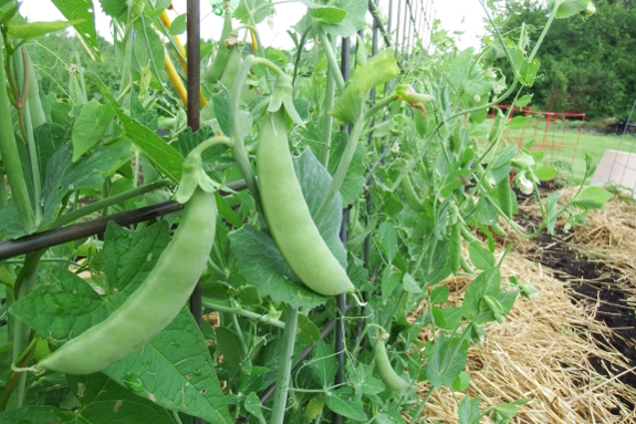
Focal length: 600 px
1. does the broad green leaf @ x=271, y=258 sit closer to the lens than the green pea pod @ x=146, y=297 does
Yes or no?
No.
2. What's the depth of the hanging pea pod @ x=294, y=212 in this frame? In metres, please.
0.211 m.
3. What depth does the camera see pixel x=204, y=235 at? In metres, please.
0.193 m.
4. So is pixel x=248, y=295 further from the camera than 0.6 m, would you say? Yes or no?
No.
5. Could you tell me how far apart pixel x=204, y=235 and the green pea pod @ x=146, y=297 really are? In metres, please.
0.028 m.
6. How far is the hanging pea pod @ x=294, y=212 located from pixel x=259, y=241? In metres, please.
0.038 m.
